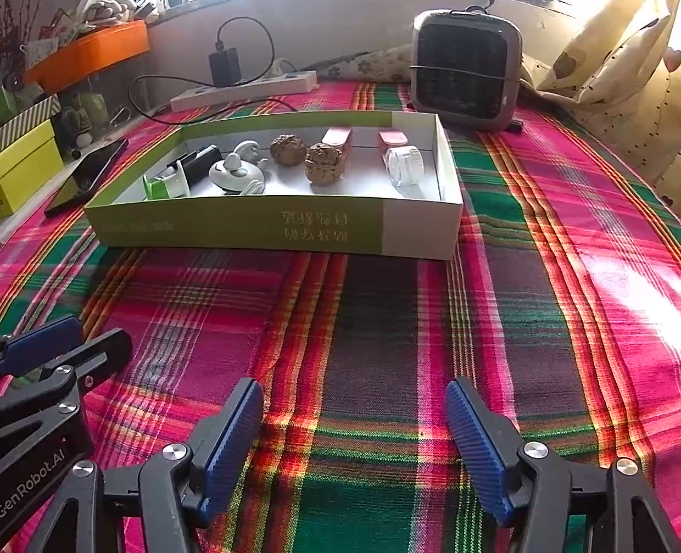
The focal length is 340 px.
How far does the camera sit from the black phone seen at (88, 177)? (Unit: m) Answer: 0.308
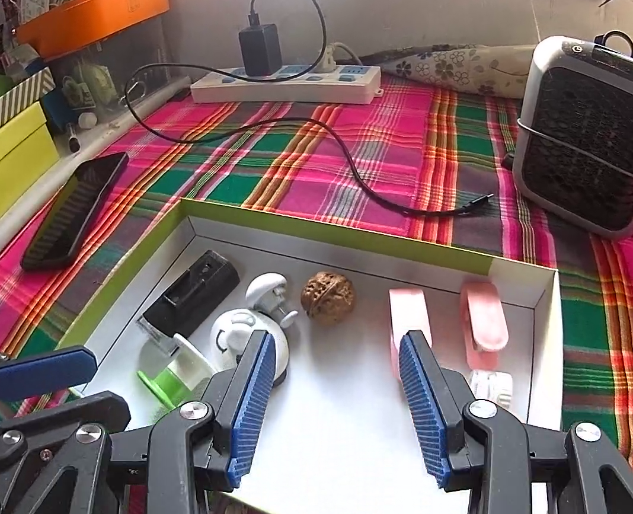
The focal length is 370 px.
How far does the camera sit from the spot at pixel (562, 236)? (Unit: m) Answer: 0.224
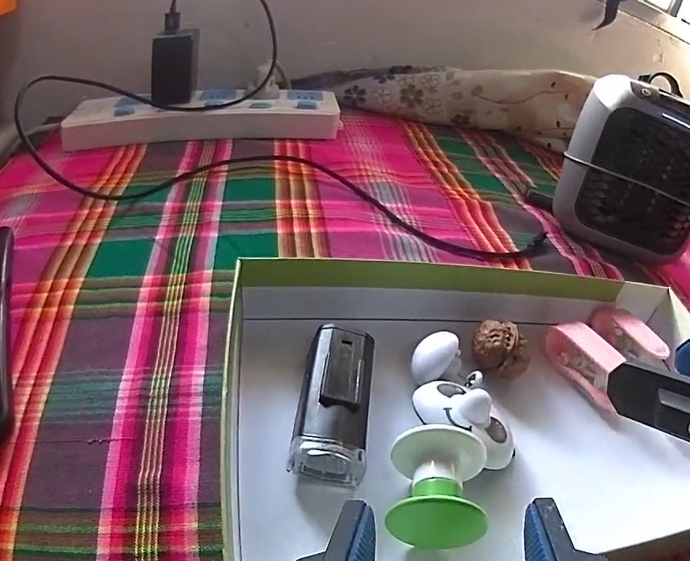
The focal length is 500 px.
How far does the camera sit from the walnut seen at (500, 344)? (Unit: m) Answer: 0.210
